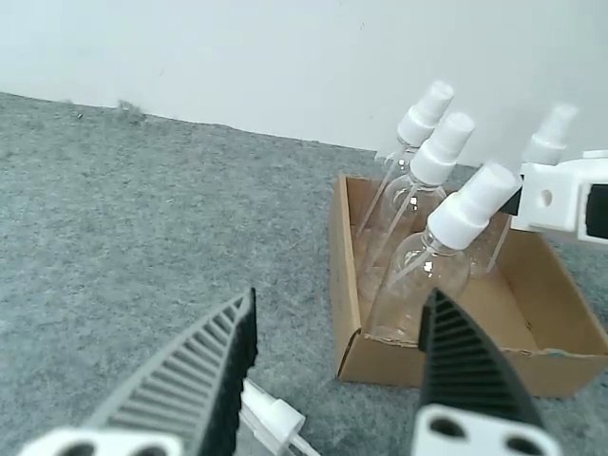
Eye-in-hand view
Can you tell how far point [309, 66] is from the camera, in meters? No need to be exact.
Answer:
0.51
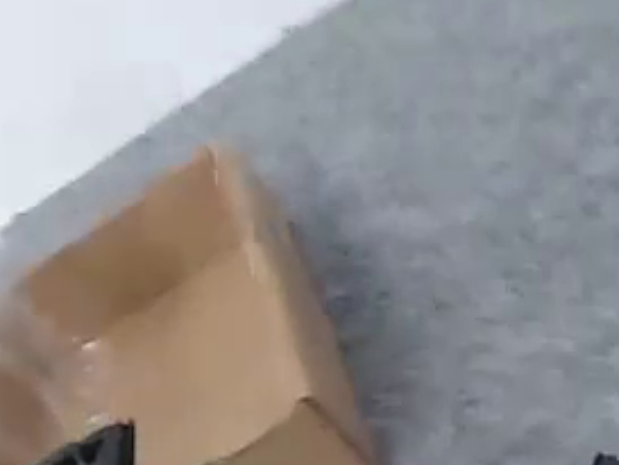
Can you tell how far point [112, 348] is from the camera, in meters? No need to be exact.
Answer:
0.47
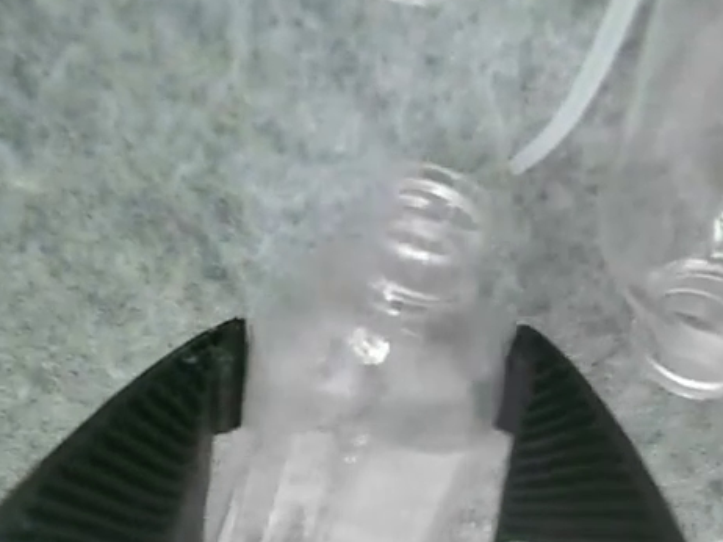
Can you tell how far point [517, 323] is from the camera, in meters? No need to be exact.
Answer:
0.14
